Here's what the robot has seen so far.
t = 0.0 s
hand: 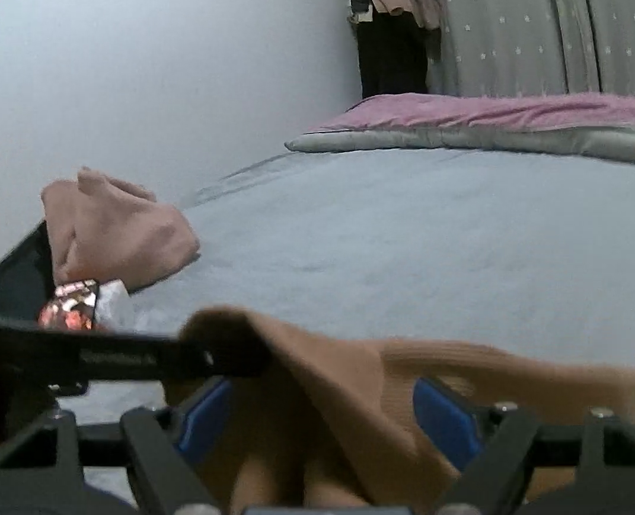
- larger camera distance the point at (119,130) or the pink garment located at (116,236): the point at (119,130)
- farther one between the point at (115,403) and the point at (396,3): the point at (396,3)
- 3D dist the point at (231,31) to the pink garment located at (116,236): 1.72 m
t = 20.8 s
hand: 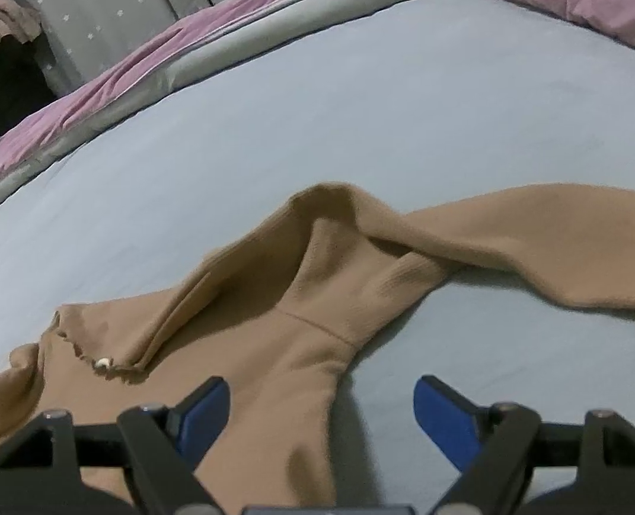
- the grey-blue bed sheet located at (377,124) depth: 0.43 m
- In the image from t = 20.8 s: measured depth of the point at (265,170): 0.45 m
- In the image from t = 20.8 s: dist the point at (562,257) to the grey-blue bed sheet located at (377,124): 0.25 m
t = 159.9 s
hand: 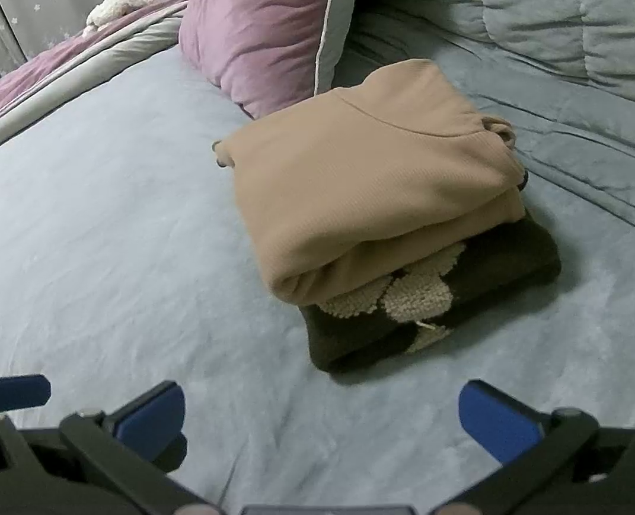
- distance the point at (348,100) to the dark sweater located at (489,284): 0.16 m
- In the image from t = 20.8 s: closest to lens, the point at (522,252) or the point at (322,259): the point at (522,252)
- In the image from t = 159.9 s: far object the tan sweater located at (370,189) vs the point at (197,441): the point at (197,441)
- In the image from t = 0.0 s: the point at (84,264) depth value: 0.61 m
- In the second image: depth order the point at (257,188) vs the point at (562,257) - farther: the point at (257,188)
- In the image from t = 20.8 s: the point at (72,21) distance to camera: 1.87 m
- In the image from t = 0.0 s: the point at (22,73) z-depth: 1.31 m
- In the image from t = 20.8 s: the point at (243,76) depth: 0.75 m
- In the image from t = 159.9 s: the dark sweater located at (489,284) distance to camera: 0.26 m
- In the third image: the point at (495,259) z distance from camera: 0.26 m
